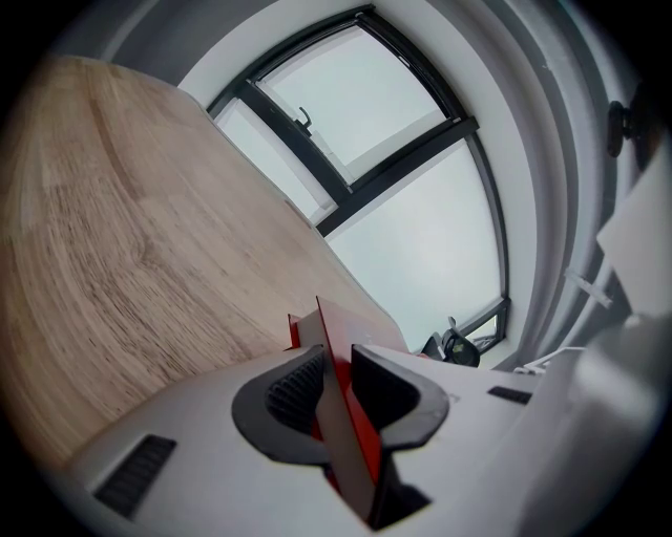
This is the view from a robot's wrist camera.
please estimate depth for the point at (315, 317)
12.3 cm
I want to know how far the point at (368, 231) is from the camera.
91.1 cm
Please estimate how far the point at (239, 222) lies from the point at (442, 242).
113.1 cm
